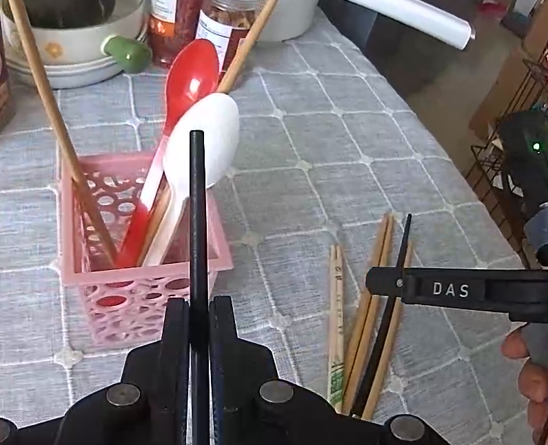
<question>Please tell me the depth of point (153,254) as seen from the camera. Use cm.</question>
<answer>It's roughly 23.5 cm from the lens.</answer>
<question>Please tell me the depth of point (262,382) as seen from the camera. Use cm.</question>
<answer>It's roughly 8.6 cm from the lens.</answer>
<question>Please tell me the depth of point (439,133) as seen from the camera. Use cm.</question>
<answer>It's roughly 111.6 cm from the lens.</answer>
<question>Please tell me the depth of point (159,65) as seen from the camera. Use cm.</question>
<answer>It's roughly 42.8 cm from the lens.</answer>
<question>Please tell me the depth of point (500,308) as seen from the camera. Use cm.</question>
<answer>It's roughly 17.8 cm from the lens.</answer>
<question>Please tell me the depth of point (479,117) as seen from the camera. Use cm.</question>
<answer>It's roughly 114.9 cm from the lens.</answer>
